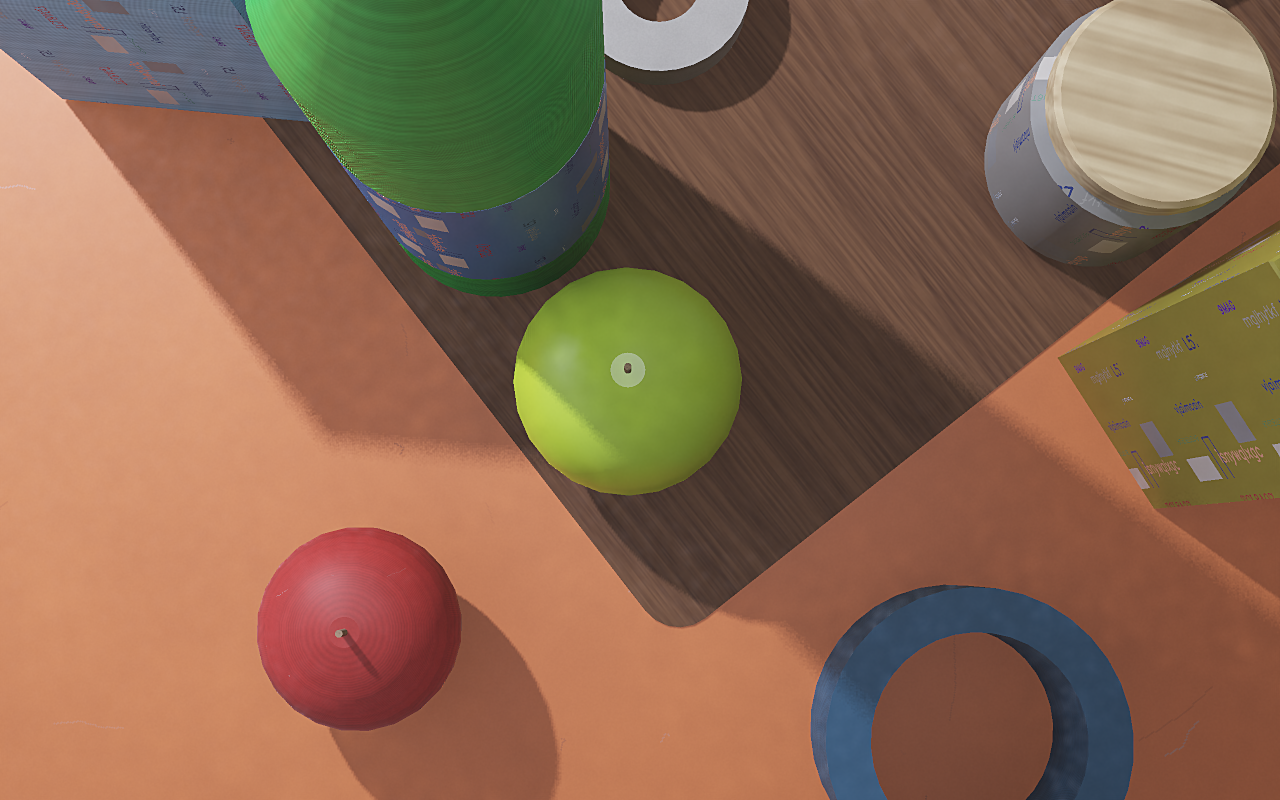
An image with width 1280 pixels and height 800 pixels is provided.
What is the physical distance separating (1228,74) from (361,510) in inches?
13.60

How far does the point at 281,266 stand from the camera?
2.066 ft

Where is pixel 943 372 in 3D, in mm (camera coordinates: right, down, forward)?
(117, -11, 627)

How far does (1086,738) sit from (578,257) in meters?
0.255

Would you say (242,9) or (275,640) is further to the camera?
(275,640)

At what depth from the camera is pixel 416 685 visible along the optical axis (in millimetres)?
562

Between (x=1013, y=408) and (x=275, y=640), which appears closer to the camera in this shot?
(x=275, y=640)

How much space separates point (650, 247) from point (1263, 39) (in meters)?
0.255

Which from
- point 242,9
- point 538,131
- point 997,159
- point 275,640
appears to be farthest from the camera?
point 997,159

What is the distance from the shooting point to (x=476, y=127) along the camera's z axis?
1.296 ft

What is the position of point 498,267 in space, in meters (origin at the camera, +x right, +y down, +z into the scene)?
(-0.049, -0.046, 0.567)

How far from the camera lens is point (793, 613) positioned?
61.9cm

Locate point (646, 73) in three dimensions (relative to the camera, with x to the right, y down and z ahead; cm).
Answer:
(0.2, -12.5, 62.3)

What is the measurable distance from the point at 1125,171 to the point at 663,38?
0.183 m

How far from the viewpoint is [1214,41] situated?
54.0cm

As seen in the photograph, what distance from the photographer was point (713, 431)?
1.861 ft

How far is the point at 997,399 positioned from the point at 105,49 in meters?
0.349

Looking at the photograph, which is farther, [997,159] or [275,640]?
[997,159]

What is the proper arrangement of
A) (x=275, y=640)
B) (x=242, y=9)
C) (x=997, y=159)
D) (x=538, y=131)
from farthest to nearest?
1. (x=997, y=159)
2. (x=275, y=640)
3. (x=242, y=9)
4. (x=538, y=131)

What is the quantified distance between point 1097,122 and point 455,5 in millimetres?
259

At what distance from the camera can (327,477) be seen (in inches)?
24.50

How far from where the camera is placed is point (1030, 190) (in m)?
0.581

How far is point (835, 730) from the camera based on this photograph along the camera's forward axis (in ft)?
1.862
